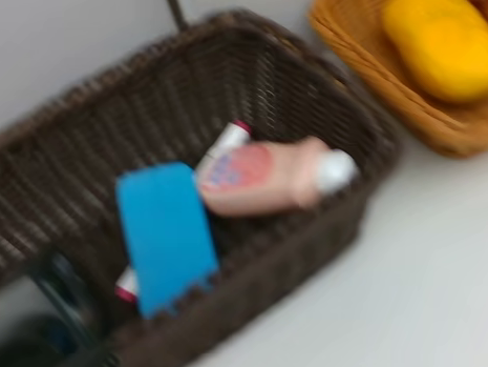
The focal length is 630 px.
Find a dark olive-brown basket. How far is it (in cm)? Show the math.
Location: (39, 191)
Edges: (90, 80), (247, 321)
Size in the image = sqrt((247 - 90)^2 + (321 - 80)^2) = 288 px
Real size: about 18.7 cm
Depth = focal length * real size / size in the image = 630 * 18.7 / 288 = 40.9 cm
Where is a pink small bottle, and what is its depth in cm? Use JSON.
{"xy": [260, 178], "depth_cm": 40.0}
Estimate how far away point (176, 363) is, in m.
0.381
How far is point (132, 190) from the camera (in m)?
0.418
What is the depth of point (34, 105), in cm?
45.3
